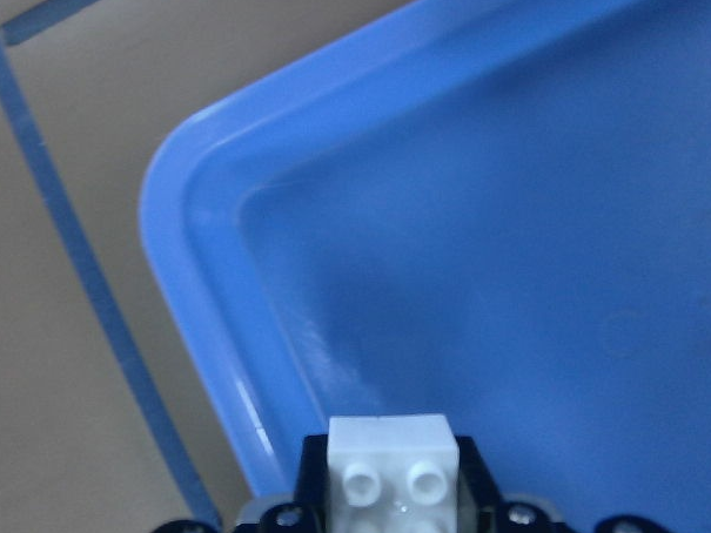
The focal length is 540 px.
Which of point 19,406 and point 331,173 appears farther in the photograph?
point 19,406

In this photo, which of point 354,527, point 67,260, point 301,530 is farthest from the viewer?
point 67,260

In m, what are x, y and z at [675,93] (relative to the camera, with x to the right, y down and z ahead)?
(0.113, -0.061, 0.193)

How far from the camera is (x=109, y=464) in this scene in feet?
0.73

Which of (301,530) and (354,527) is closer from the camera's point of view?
(301,530)

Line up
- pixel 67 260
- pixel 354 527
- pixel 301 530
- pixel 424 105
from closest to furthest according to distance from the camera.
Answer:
pixel 301 530, pixel 354 527, pixel 424 105, pixel 67 260

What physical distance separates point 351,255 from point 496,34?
3.69 inches

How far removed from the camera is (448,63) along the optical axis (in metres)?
0.19

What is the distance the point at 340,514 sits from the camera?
13.7cm

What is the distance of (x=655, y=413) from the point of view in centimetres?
20.2

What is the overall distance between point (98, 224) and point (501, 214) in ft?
0.51

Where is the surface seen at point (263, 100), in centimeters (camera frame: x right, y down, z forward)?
(-3.4, -6.1, 19.9)

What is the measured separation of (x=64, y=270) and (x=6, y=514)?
10.9 cm

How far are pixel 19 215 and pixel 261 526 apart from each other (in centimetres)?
17.6

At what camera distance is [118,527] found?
0.736 feet

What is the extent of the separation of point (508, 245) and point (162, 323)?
13.7 cm

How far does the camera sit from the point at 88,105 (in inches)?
8.36

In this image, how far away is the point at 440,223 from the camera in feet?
0.67

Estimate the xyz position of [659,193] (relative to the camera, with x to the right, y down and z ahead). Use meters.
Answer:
(0.109, -0.026, 0.196)

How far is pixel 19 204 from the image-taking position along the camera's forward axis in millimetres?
218

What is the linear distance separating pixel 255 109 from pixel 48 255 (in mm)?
103

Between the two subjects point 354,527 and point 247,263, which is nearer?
point 354,527

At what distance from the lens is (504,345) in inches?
8.05
